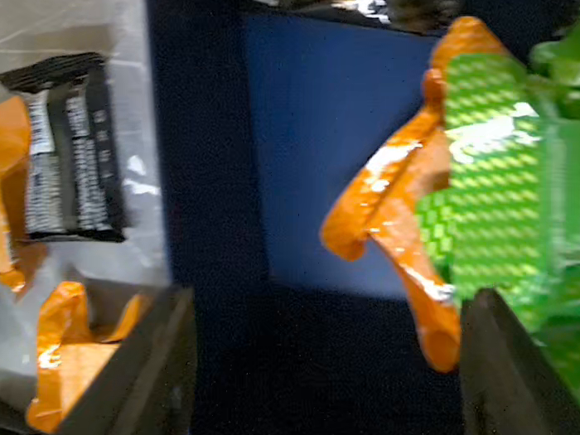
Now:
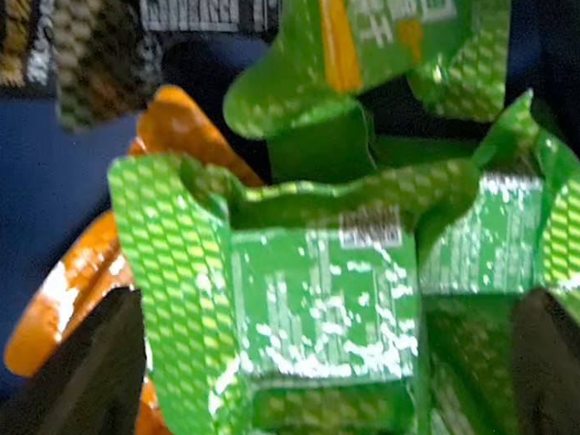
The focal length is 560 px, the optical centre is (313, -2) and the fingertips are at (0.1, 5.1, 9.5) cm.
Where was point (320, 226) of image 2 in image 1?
out of view
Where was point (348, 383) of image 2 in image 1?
out of view
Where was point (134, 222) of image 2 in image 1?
[464, 107]
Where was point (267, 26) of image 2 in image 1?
out of view
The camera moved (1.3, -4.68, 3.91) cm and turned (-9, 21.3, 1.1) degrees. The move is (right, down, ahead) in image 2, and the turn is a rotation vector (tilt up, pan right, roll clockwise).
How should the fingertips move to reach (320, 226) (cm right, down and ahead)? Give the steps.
Same point in image 1: out of view, so can't triangulate
Estimated depth ≈ 12.5 cm
Right of the camera ≈ 0.2 cm
Down from the camera ≈ 4.7 cm
Offset = (right, down, depth) - fingertips = (0.2, 4.7, 12.5) - (0.1, 5.1, 9.5) = (0.1, -0.4, 3.0) cm
Between the fingers? no
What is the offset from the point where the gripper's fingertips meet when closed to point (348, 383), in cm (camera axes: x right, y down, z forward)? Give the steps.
Same point in image 1: out of view, so can't triangulate
Estimated depth ≈ 12.7 cm
Right of the camera ≈ 0.8 cm
Down from the camera ≈ 8.1 cm
Offset = (right, down, depth) - fingertips = (0.8, 8.1, 12.7) - (0.1, 5.1, 9.5) = (0.7, 3.0, 3.2) cm
Between the fingers? no
